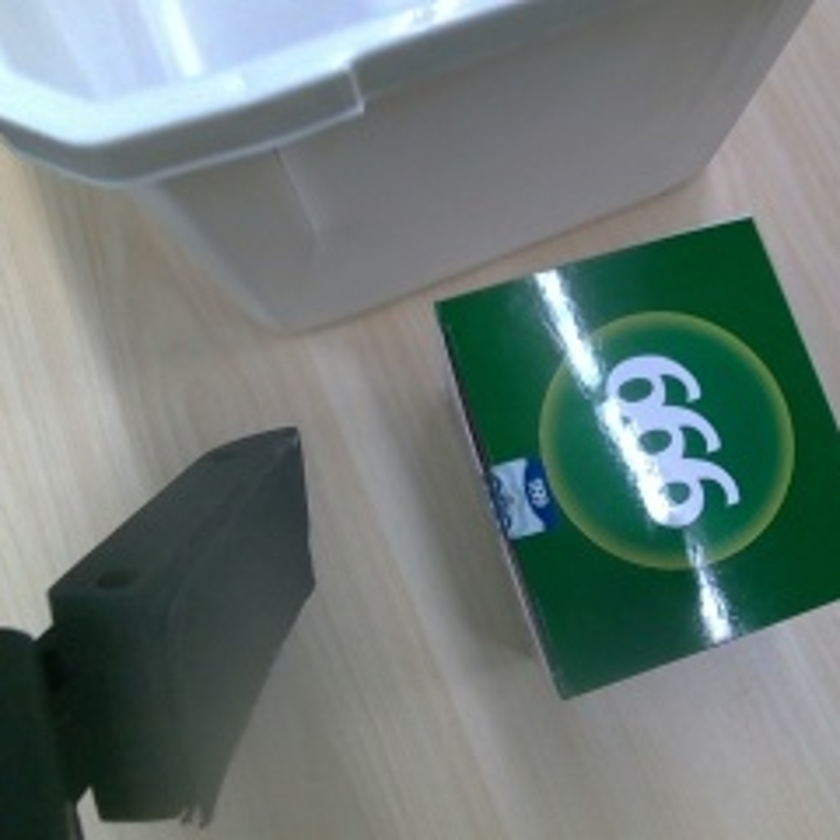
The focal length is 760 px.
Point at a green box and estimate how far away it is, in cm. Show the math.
Position in the image: (684, 519)
Opposite edges: (591, 260), (727, 639)
Size in the image = sqrt((727 - 591)**2 + (639 - 260)**2) = 403 px
True size ~ 8.3 cm
Distance = focal length * true size / size in the image = 760 * 8.3 / 403 = 15.7 cm
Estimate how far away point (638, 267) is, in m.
0.164
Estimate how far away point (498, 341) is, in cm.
15.9
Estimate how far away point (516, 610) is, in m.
0.220
